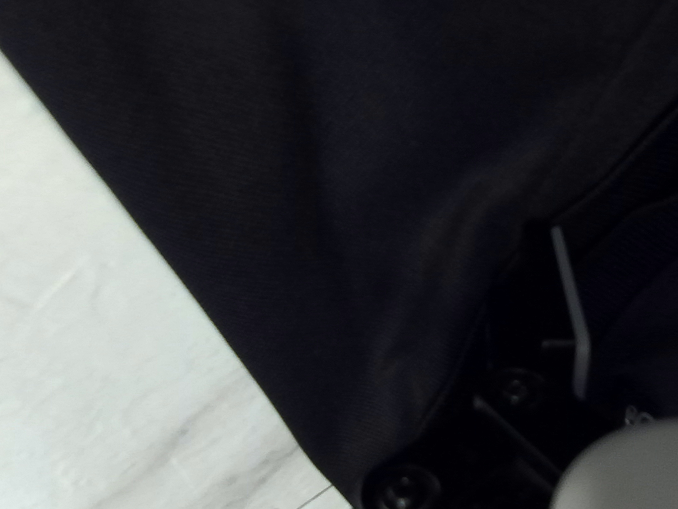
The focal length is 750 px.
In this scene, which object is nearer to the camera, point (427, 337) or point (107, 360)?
point (107, 360)

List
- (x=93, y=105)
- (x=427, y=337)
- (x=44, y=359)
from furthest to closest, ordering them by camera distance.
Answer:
1. (x=427, y=337)
2. (x=44, y=359)
3. (x=93, y=105)

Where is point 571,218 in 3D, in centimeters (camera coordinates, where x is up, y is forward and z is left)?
(0.8, 16.9, -5.4)

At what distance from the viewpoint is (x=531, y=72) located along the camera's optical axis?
0.148 metres

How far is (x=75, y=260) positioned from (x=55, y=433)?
39 mm

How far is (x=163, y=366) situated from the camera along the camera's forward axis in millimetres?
154

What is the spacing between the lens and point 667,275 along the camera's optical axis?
0.607 feet

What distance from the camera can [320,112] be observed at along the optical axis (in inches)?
5.39

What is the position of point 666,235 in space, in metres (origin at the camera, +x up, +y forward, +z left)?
(0.005, 0.179, -0.082)

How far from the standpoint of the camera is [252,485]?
182 mm

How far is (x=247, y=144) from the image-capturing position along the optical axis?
135mm

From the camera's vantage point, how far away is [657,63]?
0.157 metres

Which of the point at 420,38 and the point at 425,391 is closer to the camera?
the point at 420,38

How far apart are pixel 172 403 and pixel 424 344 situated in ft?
0.179

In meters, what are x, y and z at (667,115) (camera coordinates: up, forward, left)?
(0.032, 0.163, -0.075)

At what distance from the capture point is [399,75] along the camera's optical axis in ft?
0.452

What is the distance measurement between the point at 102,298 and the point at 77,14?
0.050 meters

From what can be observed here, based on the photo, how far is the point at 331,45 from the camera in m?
0.130

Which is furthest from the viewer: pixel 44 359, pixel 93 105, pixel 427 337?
pixel 427 337

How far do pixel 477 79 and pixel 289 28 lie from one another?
39mm

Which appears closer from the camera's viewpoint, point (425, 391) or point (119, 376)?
point (119, 376)

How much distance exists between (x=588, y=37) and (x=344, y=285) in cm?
7.2

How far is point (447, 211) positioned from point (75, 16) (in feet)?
0.255
